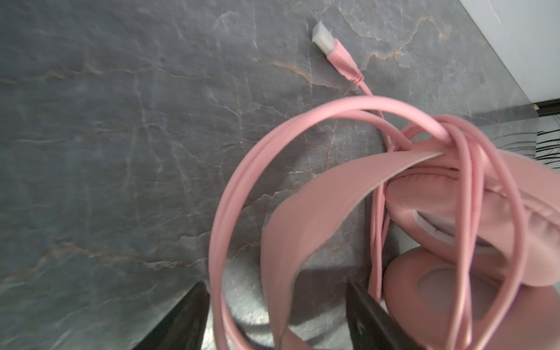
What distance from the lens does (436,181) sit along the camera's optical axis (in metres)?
0.113

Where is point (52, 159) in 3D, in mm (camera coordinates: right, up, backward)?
(-87, 7, -75)

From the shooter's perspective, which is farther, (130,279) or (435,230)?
(435,230)

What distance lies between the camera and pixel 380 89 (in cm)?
17.2

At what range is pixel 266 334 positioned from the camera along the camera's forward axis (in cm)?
12.4

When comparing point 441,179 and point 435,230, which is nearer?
point 441,179

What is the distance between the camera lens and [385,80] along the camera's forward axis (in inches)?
6.89

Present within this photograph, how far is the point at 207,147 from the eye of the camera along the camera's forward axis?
0.339 feet

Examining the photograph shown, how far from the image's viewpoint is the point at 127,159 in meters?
0.087

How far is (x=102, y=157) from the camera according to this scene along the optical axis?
0.271ft

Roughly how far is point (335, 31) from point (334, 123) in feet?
0.209

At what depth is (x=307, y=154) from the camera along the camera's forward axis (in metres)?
0.135

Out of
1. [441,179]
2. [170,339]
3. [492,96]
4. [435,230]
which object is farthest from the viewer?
[492,96]

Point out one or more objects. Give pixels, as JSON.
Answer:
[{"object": "headphones", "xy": [303, 209]}]

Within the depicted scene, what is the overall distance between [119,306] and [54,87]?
8.8 centimetres

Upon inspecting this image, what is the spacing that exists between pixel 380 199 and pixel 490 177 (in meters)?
0.068

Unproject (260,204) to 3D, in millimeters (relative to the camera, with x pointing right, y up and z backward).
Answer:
(-11, -15, -119)

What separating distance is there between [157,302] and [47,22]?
0.117 meters
